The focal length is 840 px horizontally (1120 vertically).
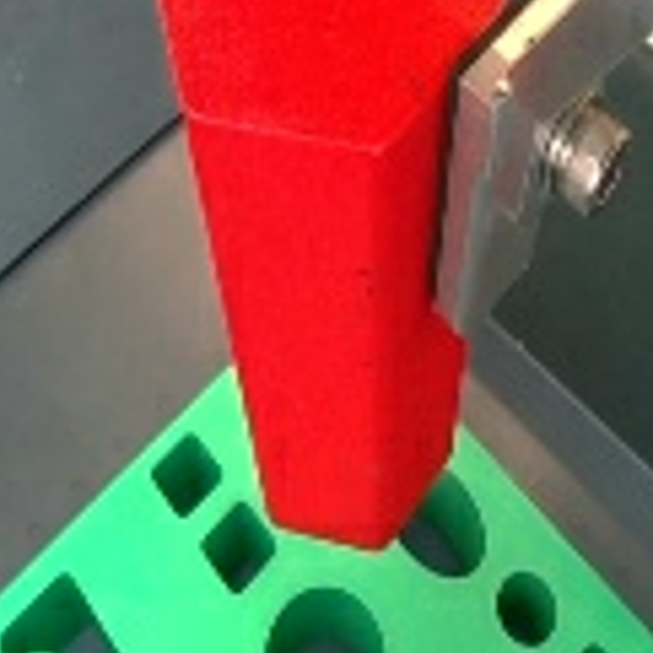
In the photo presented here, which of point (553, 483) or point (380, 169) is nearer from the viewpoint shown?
point (380, 169)

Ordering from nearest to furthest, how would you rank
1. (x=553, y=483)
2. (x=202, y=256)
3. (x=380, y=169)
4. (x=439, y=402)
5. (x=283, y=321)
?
(x=380, y=169), (x=283, y=321), (x=439, y=402), (x=553, y=483), (x=202, y=256)

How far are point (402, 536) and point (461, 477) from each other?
53mm

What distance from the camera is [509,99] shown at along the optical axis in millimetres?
107

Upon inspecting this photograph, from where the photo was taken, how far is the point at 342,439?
153mm

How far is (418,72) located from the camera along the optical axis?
113mm

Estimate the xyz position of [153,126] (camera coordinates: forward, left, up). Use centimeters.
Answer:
(55.7, 11.4, 9.9)

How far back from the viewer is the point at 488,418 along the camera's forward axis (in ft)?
1.53

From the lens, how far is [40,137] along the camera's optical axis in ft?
1.68

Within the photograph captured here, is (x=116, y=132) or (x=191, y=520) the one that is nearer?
(x=191, y=520)

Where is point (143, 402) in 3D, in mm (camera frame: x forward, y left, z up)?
(469, 103, -32)

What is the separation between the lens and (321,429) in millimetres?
154

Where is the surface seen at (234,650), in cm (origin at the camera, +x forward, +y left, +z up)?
(35.8, 3.9, -10.4)

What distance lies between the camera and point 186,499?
1.387ft

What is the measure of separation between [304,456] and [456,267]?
0.05 m

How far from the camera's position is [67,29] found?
513mm

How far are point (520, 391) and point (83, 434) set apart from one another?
9.61 inches

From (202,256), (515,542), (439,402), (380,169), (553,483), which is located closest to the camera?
(380,169)

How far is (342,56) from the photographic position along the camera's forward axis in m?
0.12

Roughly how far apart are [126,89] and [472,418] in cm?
27.0

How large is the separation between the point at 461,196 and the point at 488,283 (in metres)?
0.01

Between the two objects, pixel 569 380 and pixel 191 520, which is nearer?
pixel 191 520

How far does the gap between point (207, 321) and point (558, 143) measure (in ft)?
1.30
